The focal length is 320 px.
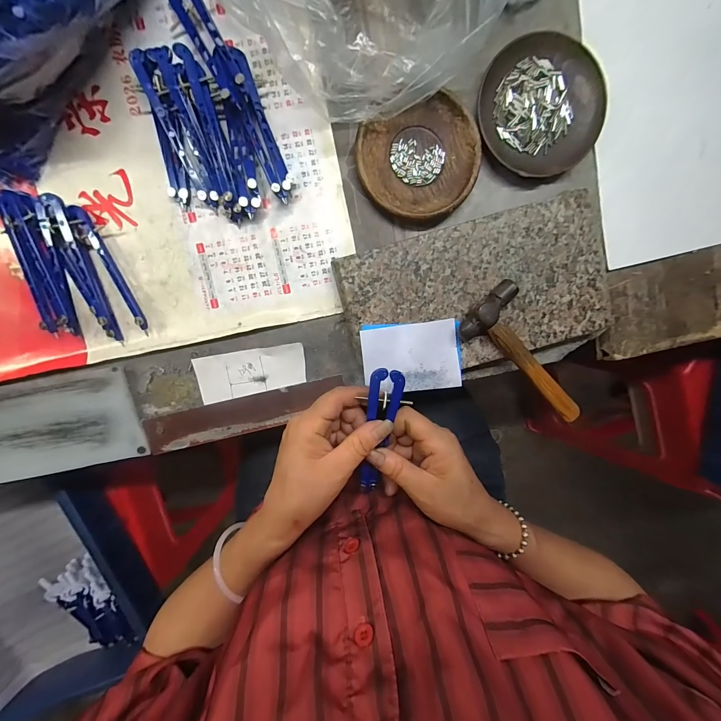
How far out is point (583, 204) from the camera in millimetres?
299

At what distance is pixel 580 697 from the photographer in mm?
170

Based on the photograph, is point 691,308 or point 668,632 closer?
point 668,632

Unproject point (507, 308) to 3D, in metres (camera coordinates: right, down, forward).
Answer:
(0.140, -0.050, 0.304)

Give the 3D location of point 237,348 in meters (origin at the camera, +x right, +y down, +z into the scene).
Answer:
(-0.124, -0.012, 0.320)

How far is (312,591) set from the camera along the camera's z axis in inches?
8.86

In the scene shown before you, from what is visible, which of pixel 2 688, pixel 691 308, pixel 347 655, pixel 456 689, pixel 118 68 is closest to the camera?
pixel 456 689

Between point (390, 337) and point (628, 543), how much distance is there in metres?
1.219

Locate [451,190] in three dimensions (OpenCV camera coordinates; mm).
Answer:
(86, -162, 304)

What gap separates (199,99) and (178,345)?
0.212 meters

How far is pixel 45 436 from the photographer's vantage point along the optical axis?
313mm

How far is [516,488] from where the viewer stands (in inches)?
44.46

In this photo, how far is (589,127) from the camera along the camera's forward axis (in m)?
0.297

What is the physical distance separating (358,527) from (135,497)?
45.8 centimetres

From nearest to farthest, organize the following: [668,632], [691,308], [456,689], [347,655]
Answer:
1. [456,689]
2. [347,655]
3. [668,632]
4. [691,308]

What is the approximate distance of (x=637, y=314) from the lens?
0.344 meters

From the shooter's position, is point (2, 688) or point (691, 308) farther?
point (2, 688)

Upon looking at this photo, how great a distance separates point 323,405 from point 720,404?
0.615m

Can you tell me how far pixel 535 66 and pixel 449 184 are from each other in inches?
5.09

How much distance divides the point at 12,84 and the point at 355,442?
1.214 feet

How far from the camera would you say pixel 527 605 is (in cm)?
21.2

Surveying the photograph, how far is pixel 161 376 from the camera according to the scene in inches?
12.58

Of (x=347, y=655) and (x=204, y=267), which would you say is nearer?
(x=347, y=655)
